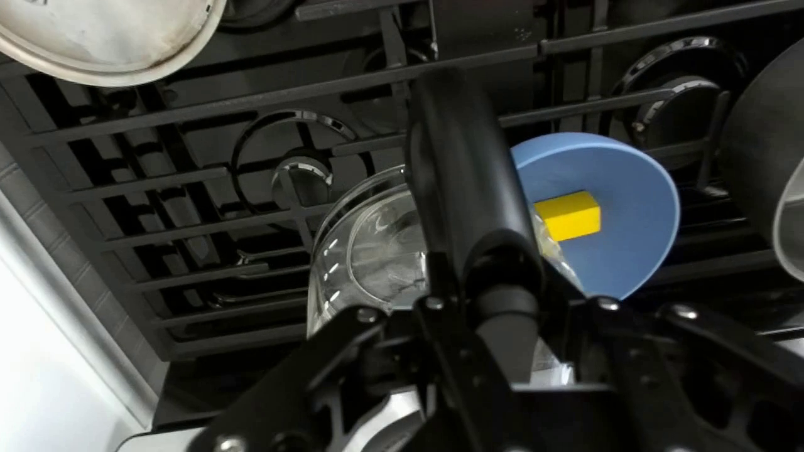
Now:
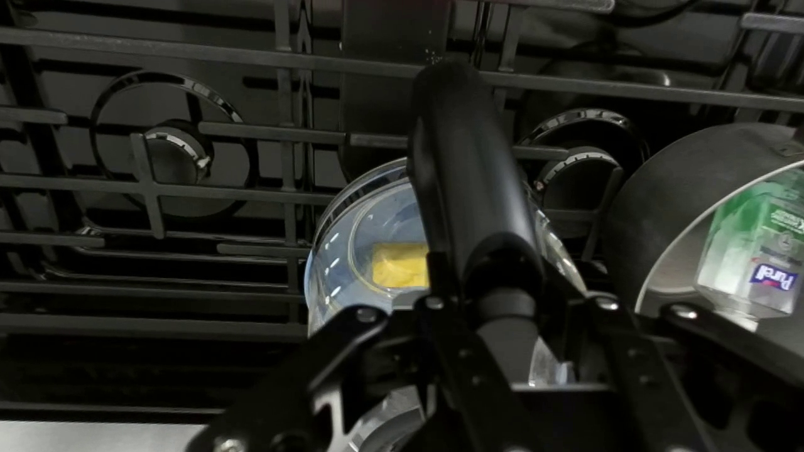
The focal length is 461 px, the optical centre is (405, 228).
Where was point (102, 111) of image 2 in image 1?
[240, 155]
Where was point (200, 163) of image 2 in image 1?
[327, 181]
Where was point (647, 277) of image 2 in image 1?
[783, 193]
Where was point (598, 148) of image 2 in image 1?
[695, 76]
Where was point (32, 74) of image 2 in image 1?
[180, 136]
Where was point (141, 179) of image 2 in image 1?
[291, 207]
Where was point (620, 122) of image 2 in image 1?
[711, 43]
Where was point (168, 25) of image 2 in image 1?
[283, 67]
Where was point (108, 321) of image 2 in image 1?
[275, 331]
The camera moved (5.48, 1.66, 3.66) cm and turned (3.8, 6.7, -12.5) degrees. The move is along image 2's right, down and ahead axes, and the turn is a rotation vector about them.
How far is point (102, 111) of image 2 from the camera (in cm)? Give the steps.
Match in image 1: (240, 155)
Lens distortion: small
Without the rotation = (240, 155) rotated by (-3.8, -6.7, 12.5) degrees = (196, 142)
Shift in x = 196 - 102 = 94 px
Pixels from centre = 196 - 405 = -209 px
Depth = (focal length × move right - pixels from centre × move ahead) / shift = (461 × 5.48 - (-209) × 3.66) / 94 = (2526.28 - (-764.94)) / 94 = 3291.22 / 94 = 35.0 cm
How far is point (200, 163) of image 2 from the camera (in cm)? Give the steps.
Match in image 1: (327, 181)
Lens distortion: small
Without the rotation = (327, 181) rotated by (-3.8, -6.7, 12.5) degrees = (280, 189)
Shift in x = 280 - 200 = 80 px
Pixels from centre = 280 - 405 = -125 px
Depth = (focal length × move right - pixels from centre × move ahead) / shift = (461 × 5.48 - (-125) × 3.66) / 80 = (2526.28 - (-457.5)) / 80 = 2983.78 / 80 = 37.3 cm
